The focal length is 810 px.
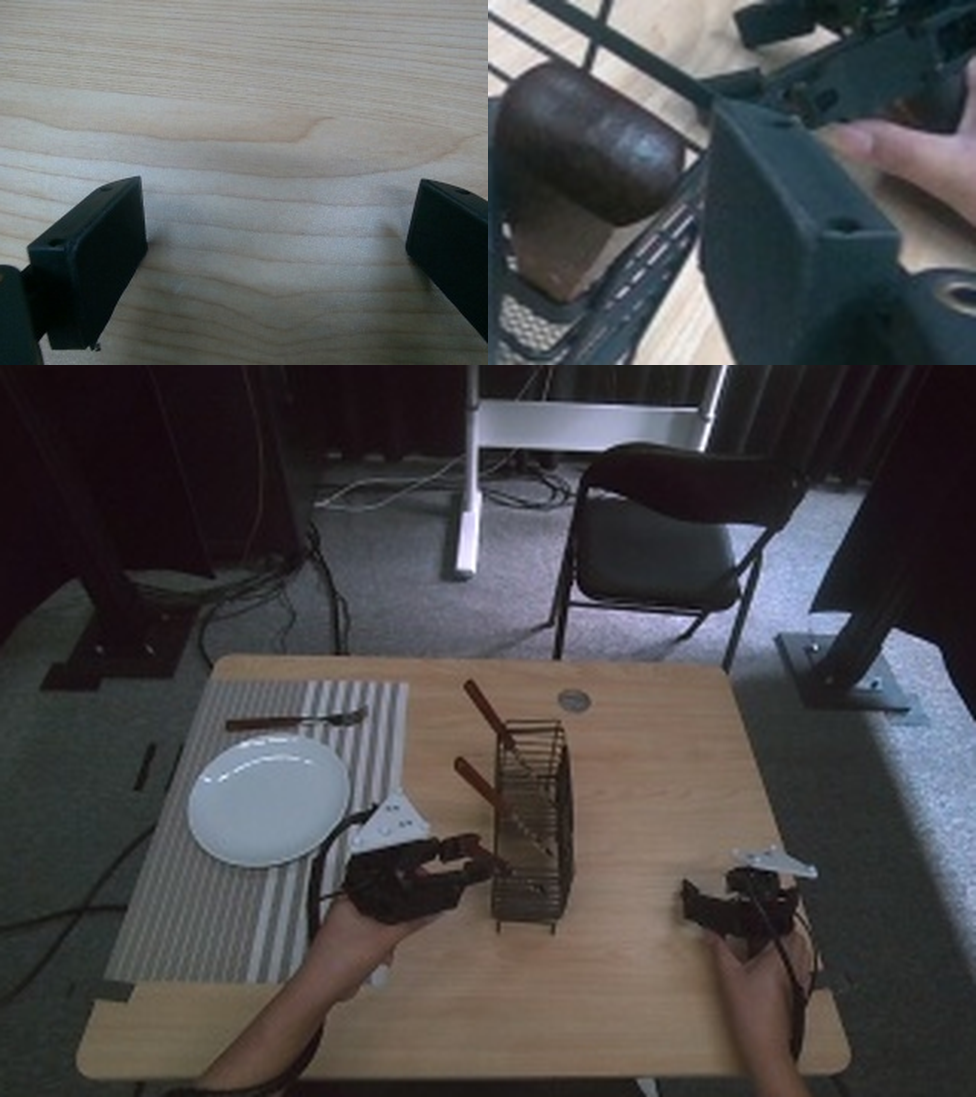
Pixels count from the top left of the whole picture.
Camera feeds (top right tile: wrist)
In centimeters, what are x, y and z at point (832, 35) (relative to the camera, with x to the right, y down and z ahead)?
(5.4, -8.5, 48.5)

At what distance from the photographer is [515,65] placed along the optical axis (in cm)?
39.9

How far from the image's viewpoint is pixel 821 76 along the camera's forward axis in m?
0.36

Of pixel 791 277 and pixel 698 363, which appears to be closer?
pixel 791 277

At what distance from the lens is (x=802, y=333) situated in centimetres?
8.5

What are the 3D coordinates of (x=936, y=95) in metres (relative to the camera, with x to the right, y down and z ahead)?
(0.088, -0.040, 0.392)

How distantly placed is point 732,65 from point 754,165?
376mm

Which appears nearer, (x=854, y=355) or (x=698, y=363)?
(x=854, y=355)

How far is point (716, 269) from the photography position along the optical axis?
110 millimetres

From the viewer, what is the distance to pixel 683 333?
31.5 centimetres

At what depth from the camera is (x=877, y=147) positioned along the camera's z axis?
1.270 ft

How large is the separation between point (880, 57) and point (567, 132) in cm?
28.0

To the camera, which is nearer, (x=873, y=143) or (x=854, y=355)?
(x=854, y=355)

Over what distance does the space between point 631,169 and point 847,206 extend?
2.6 cm

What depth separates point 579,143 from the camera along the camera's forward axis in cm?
9.7

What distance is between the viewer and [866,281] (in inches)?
3.29

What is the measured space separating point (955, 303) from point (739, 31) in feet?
1.30
